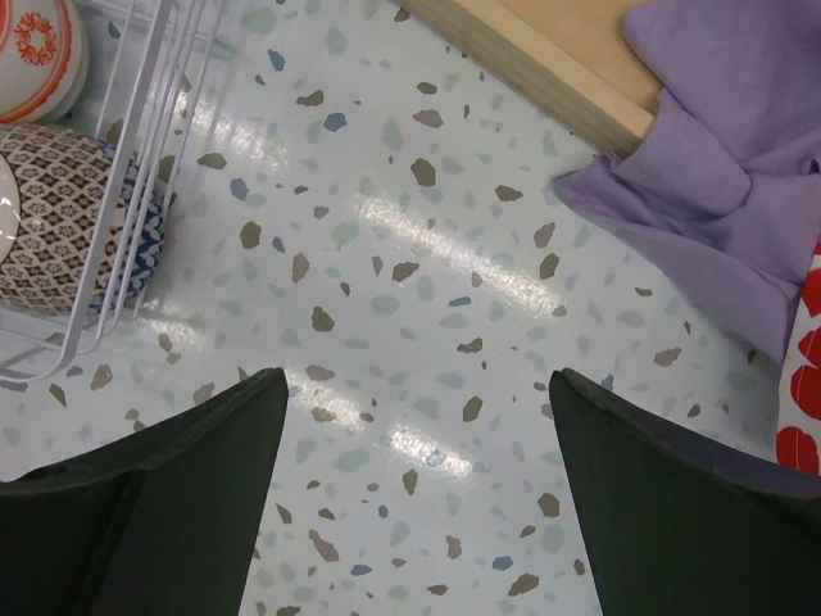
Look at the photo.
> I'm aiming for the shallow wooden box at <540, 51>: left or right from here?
right
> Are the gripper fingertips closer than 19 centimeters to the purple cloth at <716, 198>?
nope
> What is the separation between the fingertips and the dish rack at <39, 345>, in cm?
around 33.3 centimeters
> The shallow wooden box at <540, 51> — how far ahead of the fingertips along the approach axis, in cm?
around 23.6 centimeters
